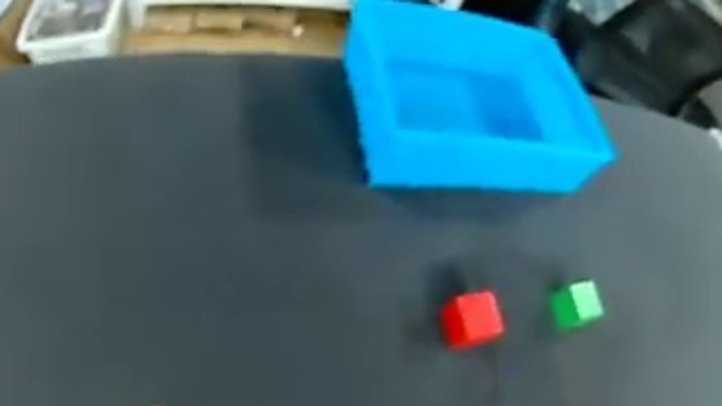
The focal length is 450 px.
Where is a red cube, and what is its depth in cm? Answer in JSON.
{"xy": [475, 319], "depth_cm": 29.5}
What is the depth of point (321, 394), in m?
0.279
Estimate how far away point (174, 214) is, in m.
0.306
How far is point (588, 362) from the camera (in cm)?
33.3
